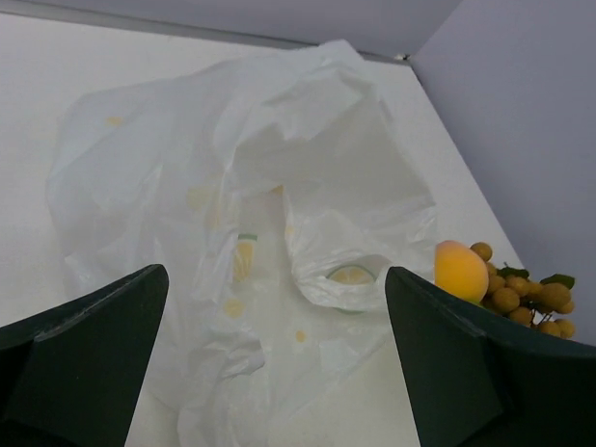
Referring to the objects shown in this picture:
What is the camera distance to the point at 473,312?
0.306 ft

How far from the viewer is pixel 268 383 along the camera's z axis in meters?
0.364

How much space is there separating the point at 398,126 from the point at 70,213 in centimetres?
54.8

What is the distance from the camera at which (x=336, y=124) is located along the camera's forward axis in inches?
11.81

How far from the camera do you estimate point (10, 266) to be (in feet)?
1.016

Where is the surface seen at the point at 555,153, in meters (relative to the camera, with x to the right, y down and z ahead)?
(0.422, -0.114, 0.621)

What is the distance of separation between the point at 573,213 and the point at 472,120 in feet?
0.782

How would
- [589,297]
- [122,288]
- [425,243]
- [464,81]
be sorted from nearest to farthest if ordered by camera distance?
[122,288], [425,243], [589,297], [464,81]

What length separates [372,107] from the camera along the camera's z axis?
0.297 m

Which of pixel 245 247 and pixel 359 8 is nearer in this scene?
pixel 245 247

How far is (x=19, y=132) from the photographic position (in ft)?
1.212

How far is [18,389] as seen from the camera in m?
0.067

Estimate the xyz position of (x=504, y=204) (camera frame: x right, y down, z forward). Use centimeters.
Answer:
(38.1, -3.4, 69.9)

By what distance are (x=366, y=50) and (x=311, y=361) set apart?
60.4cm

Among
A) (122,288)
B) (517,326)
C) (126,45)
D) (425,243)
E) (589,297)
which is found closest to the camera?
(517,326)

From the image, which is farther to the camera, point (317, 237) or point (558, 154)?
point (558, 154)

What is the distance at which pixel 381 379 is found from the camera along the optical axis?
0.424 meters

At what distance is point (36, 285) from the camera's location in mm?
312

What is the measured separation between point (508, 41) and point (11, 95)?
0.730 meters

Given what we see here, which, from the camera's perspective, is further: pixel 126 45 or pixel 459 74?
pixel 459 74

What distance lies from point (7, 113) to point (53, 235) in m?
0.147

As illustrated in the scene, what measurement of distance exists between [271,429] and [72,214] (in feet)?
0.867

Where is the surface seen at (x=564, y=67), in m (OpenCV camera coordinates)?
(0.414, -0.242, 0.592)
